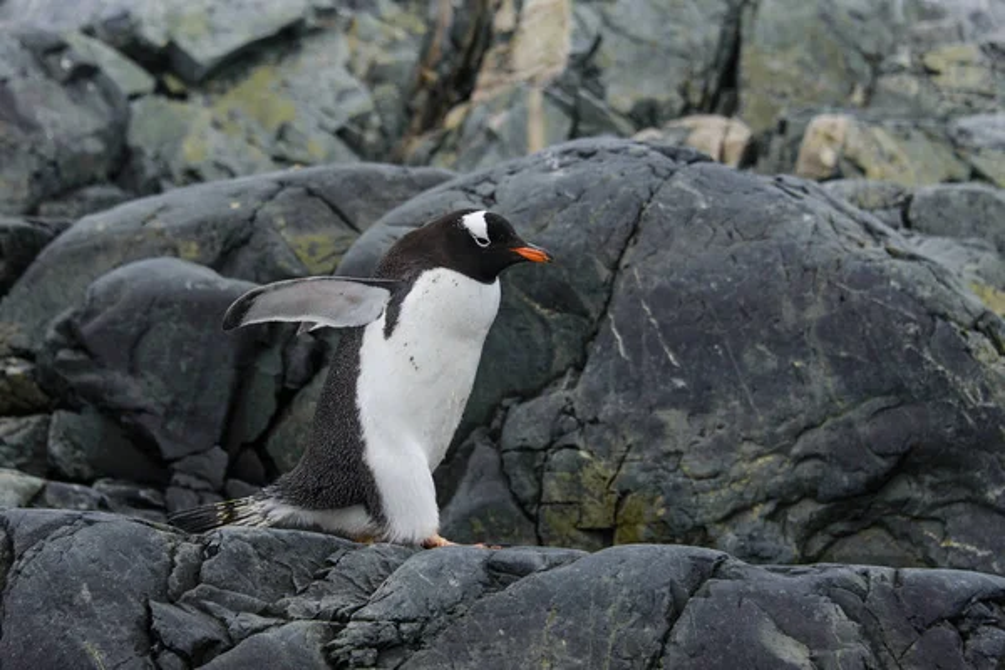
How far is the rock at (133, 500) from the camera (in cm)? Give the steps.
Opposite edges: (92, 488), (165, 505)
Physical size ≈ 39.9 cm
Size in pixels = sqrt((165 - 92)^2 + (505 - 488)^2) = 75 px
Focal length ≈ 2770 px
Depth = focal length * physical size / size in pixels = 2770 * 39.9 / 75 = 1473.6 cm
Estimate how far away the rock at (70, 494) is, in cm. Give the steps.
Opposite edges: (31, 502), (109, 508)
Physical size ≈ 37.1 cm
Size in pixels = sqrt((109 - 31)^2 + (508 - 502)^2) = 78 px
Depth = focal length * physical size / size in pixels = 2770 * 37.1 / 78 = 1317.5 cm
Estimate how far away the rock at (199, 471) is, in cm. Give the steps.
Opposite edges: (171, 467), (227, 466)
Physical size ≈ 31.1 cm
Size in pixels = sqrt((227 - 171)^2 + (467 - 466)^2) = 56 px
Depth = focal length * physical size / size in pixels = 2770 * 31.1 / 56 = 1538.3 cm
